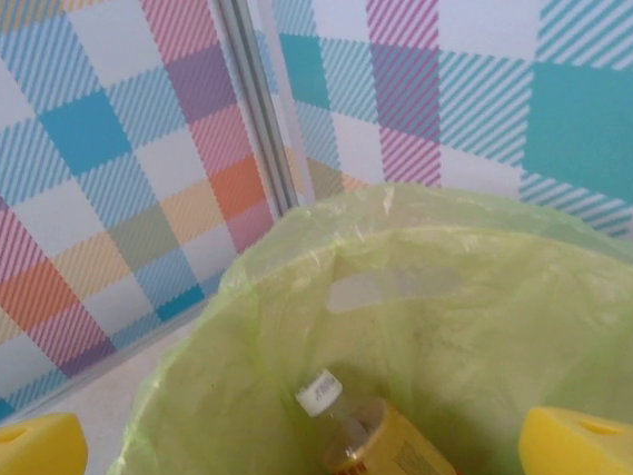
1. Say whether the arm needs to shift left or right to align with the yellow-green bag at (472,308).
right
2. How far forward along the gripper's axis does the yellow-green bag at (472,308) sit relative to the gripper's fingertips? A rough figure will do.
17cm
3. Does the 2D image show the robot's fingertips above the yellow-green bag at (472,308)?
no
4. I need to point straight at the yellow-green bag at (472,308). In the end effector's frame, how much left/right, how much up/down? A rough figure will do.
right by 11cm and down by 7cm
